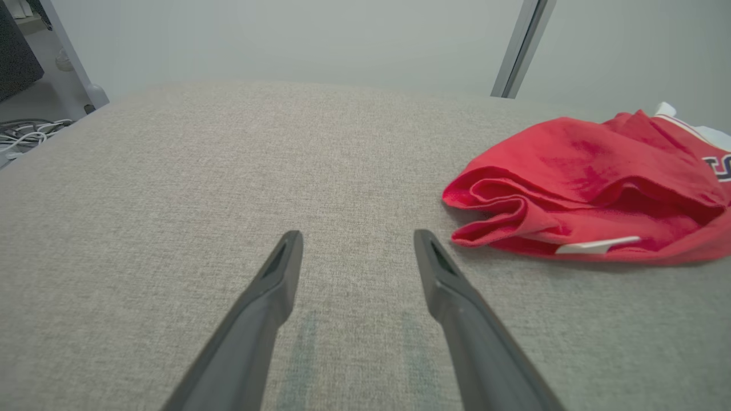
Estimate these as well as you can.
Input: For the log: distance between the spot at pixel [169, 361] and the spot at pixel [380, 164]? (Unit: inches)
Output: 7.0 inches.
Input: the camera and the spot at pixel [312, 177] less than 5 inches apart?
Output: No.
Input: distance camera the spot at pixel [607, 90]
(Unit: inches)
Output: 25.1 inches.
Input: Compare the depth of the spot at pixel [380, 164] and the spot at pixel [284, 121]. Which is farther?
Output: The spot at pixel [284, 121].
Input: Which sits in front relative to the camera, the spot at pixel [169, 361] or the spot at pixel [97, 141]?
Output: The spot at pixel [169, 361].
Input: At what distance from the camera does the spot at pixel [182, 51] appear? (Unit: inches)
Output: 23.9 inches.
